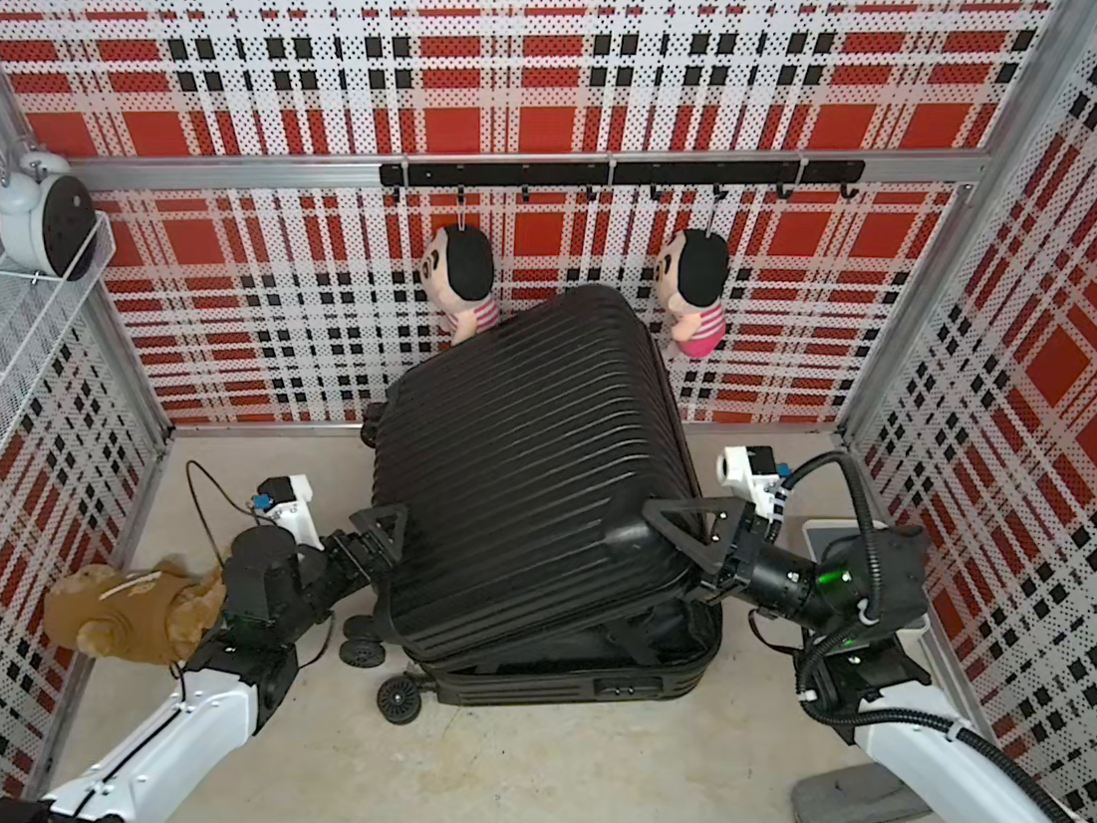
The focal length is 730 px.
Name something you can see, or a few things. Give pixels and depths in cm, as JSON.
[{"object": "white alarm clock", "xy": [48, 220], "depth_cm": 80.8}, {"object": "hanging doll pink shorts", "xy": [691, 267], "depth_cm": 97.3}]
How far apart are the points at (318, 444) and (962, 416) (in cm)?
95.9
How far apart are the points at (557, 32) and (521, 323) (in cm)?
31.7
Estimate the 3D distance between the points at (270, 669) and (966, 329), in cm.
99.2
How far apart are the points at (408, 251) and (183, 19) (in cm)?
36.8
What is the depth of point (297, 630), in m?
0.702
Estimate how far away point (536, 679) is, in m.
0.835
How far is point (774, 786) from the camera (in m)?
0.867
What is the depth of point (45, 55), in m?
0.825
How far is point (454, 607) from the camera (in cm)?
71.6
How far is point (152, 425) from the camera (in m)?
1.238
